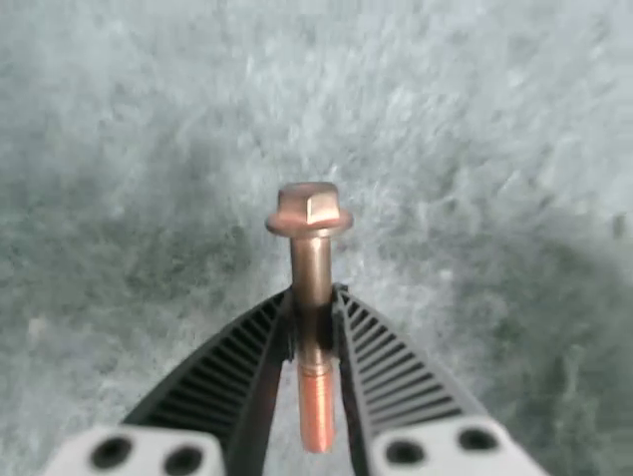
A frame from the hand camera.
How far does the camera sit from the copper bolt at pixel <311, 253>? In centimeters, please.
about 11.0 centimeters
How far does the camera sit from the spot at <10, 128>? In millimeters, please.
about 159 millimeters
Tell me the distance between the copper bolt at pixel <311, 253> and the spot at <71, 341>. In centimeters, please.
about 9.9 centimeters
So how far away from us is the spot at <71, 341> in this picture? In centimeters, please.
about 15.4 centimeters
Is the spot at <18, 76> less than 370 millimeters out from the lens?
yes
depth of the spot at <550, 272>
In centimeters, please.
about 17.7 centimeters
